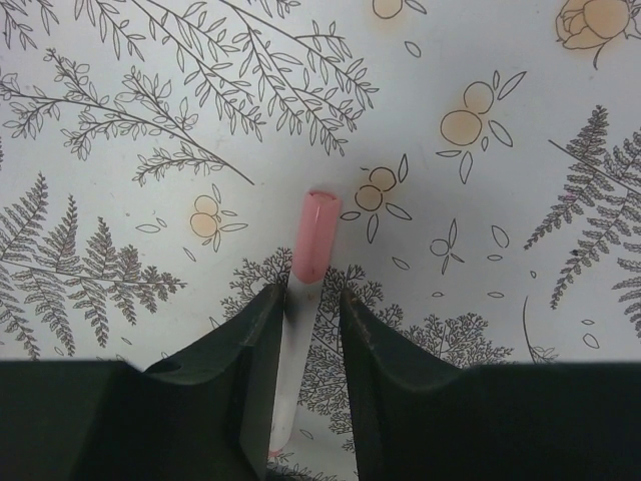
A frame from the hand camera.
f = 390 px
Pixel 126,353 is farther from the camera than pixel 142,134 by 3.9 cm.
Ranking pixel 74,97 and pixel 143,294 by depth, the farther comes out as pixel 143,294.
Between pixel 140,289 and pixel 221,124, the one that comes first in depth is pixel 221,124.
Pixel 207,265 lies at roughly 15.2 cm from the camera.
